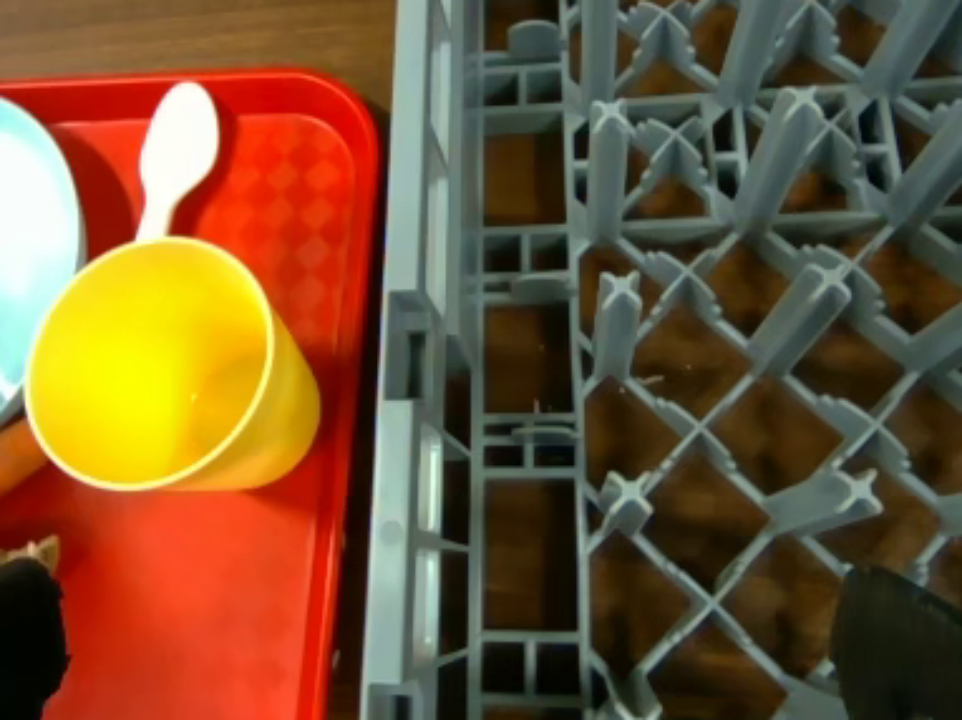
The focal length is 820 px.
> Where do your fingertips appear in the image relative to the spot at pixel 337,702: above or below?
The fingertips appear above the spot at pixel 337,702 in the image.
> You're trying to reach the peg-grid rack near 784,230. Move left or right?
For the peg-grid rack near 784,230, it's right.
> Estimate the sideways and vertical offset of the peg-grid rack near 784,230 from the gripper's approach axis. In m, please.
Go 0.12 metres right and 0.03 metres down.
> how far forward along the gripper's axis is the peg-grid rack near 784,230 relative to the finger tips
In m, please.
Approx. 0.21 metres.
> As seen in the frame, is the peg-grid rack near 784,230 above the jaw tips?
Yes.
